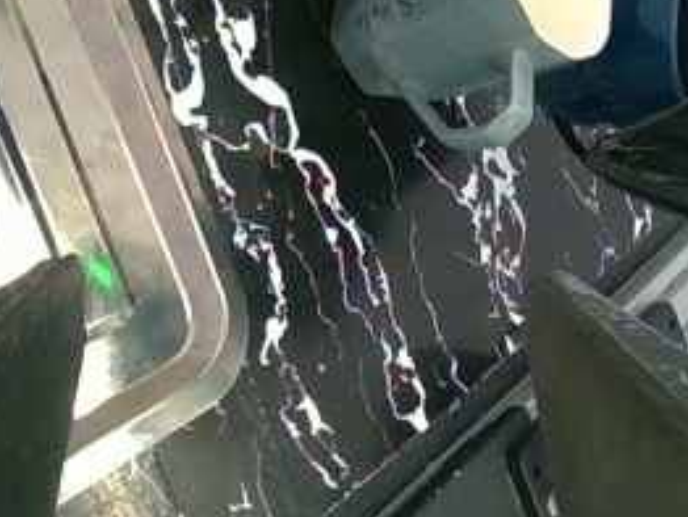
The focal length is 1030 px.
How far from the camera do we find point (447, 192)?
52.9 cm

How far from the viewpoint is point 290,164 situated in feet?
1.479

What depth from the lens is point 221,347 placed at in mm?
397

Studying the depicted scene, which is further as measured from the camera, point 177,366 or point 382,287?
point 382,287

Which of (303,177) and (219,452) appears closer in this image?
(219,452)

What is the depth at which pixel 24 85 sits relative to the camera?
361 mm

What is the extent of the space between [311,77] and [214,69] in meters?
0.058

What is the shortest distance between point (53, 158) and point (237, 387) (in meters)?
0.116

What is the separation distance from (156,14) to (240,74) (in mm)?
47

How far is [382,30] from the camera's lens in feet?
1.477

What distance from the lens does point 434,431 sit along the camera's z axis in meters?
0.493

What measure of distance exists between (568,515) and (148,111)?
11.66 inches

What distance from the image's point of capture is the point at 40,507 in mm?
126

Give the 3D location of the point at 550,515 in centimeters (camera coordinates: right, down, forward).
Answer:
(10.3, 12.8, 52.9)

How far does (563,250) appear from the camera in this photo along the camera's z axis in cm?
59.9

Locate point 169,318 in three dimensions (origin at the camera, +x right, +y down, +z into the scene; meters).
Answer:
(-0.066, 0.022, 0.391)

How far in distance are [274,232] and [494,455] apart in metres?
0.170

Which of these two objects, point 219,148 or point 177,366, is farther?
point 219,148

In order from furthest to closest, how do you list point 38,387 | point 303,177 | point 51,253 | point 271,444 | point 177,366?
point 303,177 > point 271,444 > point 177,366 > point 51,253 > point 38,387

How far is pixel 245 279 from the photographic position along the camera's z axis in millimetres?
424

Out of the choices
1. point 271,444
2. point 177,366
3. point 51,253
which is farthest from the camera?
point 271,444

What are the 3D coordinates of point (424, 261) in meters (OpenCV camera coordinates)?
(0.039, 0.000, 0.506)

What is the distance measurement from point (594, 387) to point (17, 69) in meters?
0.294
